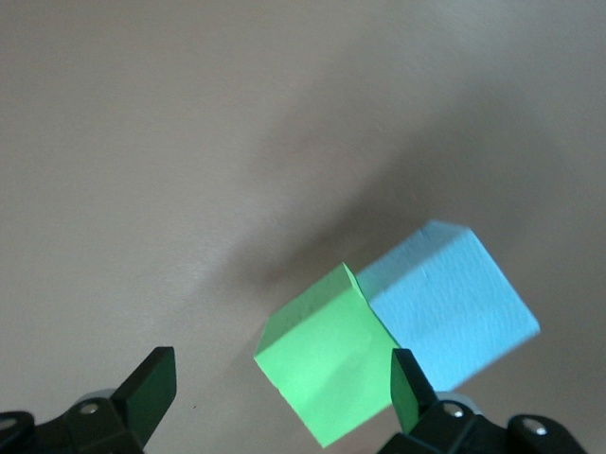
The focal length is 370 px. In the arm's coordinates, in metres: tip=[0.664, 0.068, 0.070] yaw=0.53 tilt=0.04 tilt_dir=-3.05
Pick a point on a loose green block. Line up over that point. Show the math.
Loose green block: at (327, 374)
Spot straight below the gripper: (286, 355)
Offset right in the picture: about 0.020 m
Offset up in the picture: about -0.009 m
Picture right, in the arm's axes = (cos(yaw), sin(yaw)) = (cos(0.53), sin(0.53)) = (0.863, 0.506)
Picture up, in the arm's axes = (-sin(yaw), cos(yaw)) = (-0.506, 0.863)
Move = offset right * picture right + offset up * picture up = 0.020 * (0.863, 0.506) + (-0.009) * (-0.506, 0.863) = (0.022, 0.002) m
Goal = tip + move = (0.664, 0.068) + (0.022, 0.002) = (0.686, 0.070) m
Distance to move = sqrt(0.022^2 + 0.002^2) = 0.022 m
Lined up already (within 0.02 m)? 0.022 >= 0.02, so no
